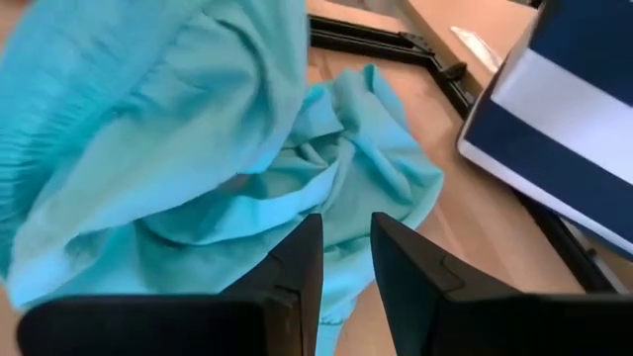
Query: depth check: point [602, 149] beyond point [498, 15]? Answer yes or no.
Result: No
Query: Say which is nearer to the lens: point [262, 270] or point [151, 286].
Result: Point [262, 270]
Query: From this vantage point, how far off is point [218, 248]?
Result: 23.5 cm
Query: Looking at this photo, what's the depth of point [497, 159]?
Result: 40.7 cm
